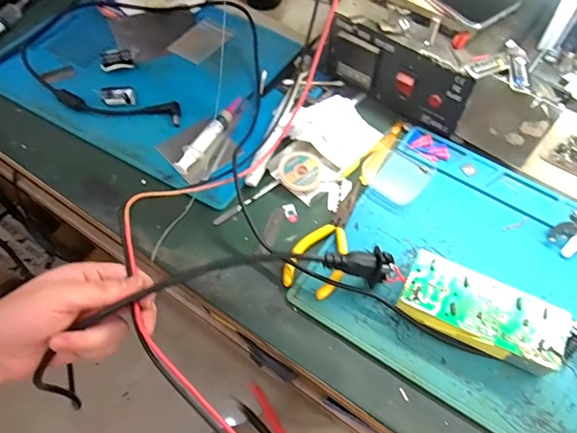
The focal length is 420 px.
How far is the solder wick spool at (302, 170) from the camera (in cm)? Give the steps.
Opposite edges: (275, 171), (322, 171)
Real size across the view ≈ 4.8 cm
Apparent size = 322 - 275 = 47 px
Distance = focal length × real size / apparent size = 420 × 4.8 / 47 = 42.9 cm
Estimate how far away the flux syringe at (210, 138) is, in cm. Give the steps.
Opposite edges: (243, 101), (176, 170)
Real size across the view ≈ 10.2 cm
Apparent size = √((243 - 176)² + (170 - 101)²) = 96 px
Distance = focal length × real size / apparent size = 420 × 10.2 / 96 = 44.6 cm
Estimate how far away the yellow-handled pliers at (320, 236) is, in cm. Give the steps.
Opposite edges: (356, 187), (285, 287)
Real size across the view ≈ 11.7 cm
Apparent size = √((356 - 285)² + (287 - 187)²) = 123 px
Distance = focal length × real size / apparent size = 420 × 11.7 / 123 = 40.0 cm
